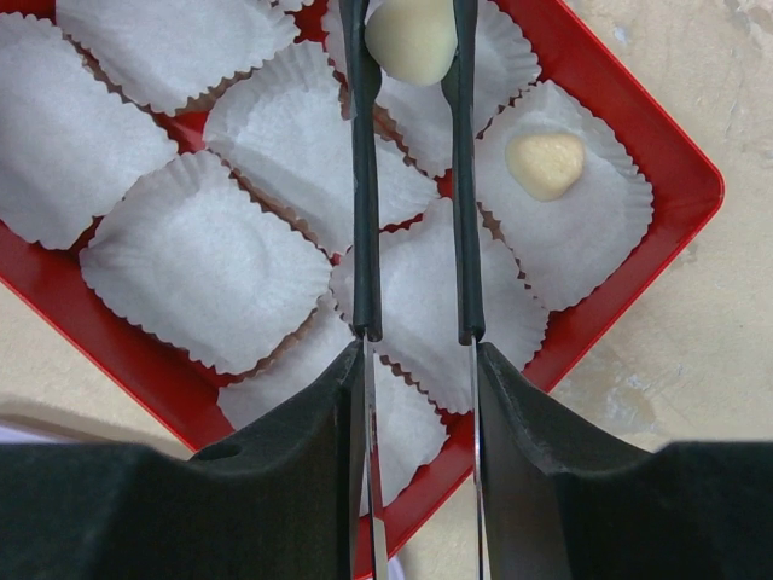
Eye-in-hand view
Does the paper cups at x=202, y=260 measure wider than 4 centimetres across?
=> Yes.
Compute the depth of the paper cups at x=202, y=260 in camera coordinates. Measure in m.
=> Its depth is about 0.224 metres.
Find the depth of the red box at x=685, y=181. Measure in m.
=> Approximately 0.205 metres.
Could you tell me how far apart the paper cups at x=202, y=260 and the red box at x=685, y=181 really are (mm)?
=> 201 millimetres
